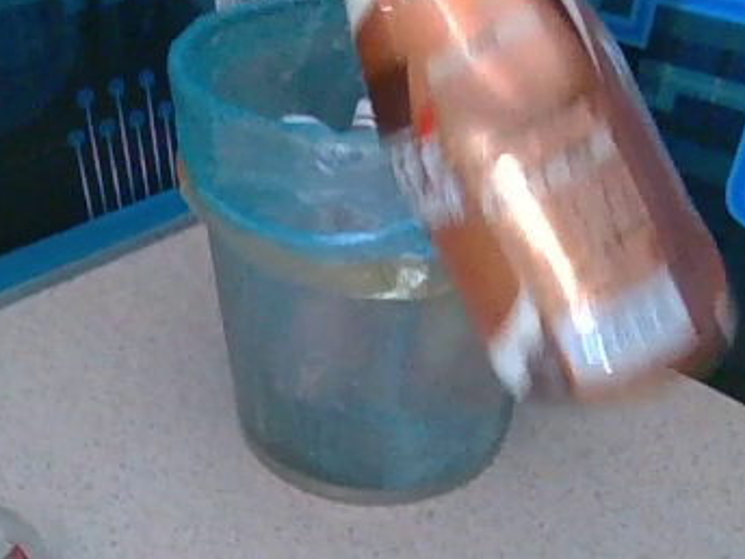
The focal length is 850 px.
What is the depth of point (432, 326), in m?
0.483
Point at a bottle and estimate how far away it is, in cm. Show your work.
Pixel: (579, 252)
Edge pixels: (389, 145), (610, 35)
Size in pixels = √((610 − 389)² + (145 − 35)²) = 247 px
Actual size ≈ 5.4 cm
Depth = focal length × actual size ÷ size in pixels = 850 × 5.4 ÷ 247 = 18.6 cm
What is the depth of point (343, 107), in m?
0.640
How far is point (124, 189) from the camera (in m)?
0.950
